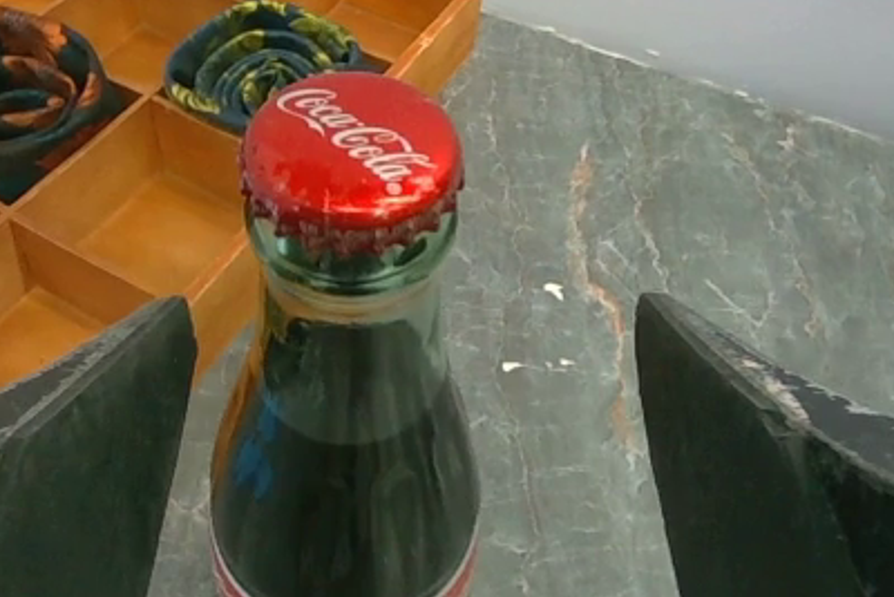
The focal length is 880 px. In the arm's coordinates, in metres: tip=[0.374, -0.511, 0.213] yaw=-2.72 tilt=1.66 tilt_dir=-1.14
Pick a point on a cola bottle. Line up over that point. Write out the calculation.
Cola bottle: pixel (345, 428)
Spot straight below the gripper: (411, 314)
Error right in the image ≈ -0.010 m
Error up in the image ≈ -0.022 m
Image right, in the arm's axes = (cos(yaw), sin(yaw)) = (cos(-2.72), sin(-2.72)) = (-0.912, -0.409)
Image up, in the arm's axes = (-sin(yaw), cos(yaw)) = (0.409, -0.912)
Move = error right × image right + error up × image up = -0.010 × (-0.912, -0.409) + (-0.022) × (0.409, -0.912) = (0.000, 0.024) m
Target = tip + move = (0.374, -0.511) + (0.000, 0.024) = (0.374, -0.487) m
Distance to move = √(0.000² + 0.024²) = 0.024 m
Lined up before the move (within 0.02 m)? 0.024 ≥ 0.02, so no
